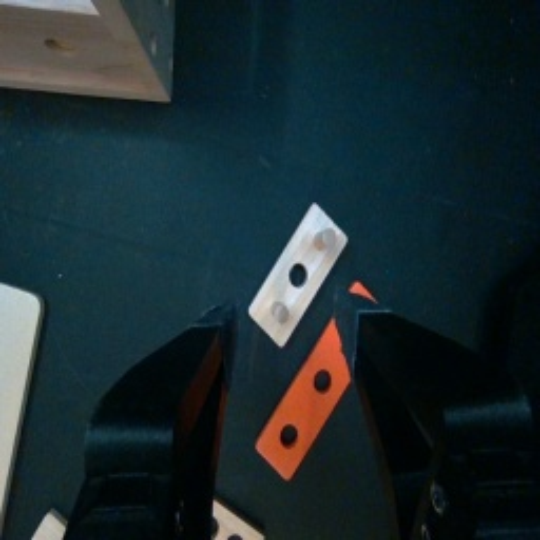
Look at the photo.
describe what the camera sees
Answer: Two black gripper fingers reach over a dark surface with a pale pegged strip, an orange strip with holes, and other pale pieces around the edges.
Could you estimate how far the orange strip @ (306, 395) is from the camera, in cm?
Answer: It's about 23.4 cm away.
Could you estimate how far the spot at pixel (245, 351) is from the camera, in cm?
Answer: Close to 23.5 cm.
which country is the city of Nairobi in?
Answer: Kenya
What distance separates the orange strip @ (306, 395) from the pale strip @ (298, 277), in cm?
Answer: Best guess: 6.3 cm.
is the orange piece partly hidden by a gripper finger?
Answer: Yes, partly hidden
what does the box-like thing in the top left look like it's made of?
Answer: Wood
